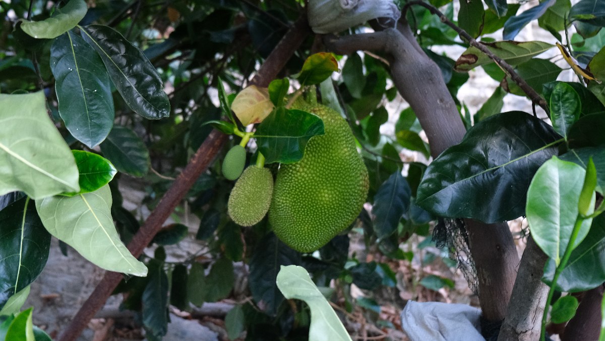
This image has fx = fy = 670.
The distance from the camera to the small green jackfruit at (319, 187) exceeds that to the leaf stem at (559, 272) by 39.4 cm.
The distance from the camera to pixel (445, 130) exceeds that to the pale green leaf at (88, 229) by 24.5 cm.
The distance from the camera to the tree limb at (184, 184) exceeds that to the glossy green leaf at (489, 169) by 25.7 cm.
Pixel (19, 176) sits 61.4 cm from the camera.
